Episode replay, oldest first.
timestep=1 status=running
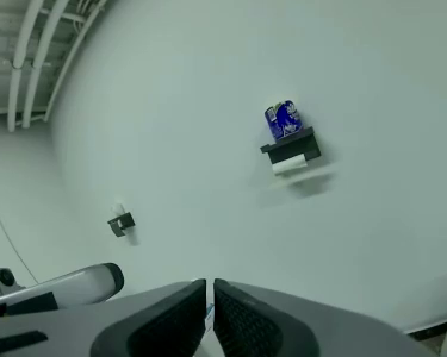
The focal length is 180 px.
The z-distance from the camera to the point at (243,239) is 756 mm.
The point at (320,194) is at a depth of 592 mm.
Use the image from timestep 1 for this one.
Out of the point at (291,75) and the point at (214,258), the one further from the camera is the point at (214,258).
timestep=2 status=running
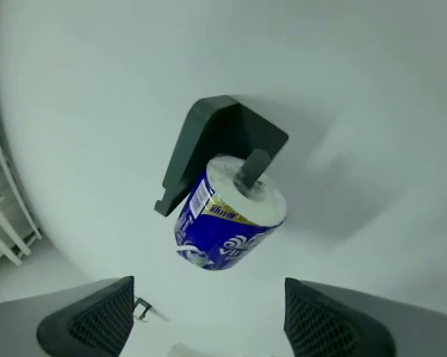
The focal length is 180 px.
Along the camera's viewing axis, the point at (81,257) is 1071 mm out.
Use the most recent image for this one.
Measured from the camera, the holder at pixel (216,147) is 262 mm away.
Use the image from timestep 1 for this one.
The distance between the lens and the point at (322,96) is 533 mm.
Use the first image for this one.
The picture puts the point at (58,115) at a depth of 1448 mm.
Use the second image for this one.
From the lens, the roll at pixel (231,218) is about 151 mm away.
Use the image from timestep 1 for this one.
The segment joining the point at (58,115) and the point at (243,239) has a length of 2190 mm.
